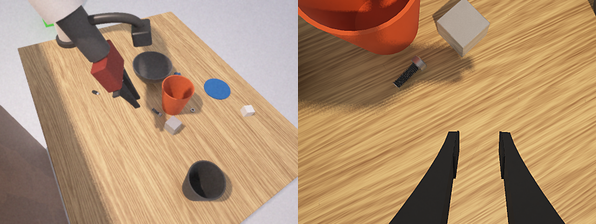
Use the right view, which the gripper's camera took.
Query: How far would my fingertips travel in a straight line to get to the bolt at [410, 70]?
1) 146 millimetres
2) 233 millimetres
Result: 1
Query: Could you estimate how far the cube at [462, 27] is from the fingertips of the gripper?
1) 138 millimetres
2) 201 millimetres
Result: 1
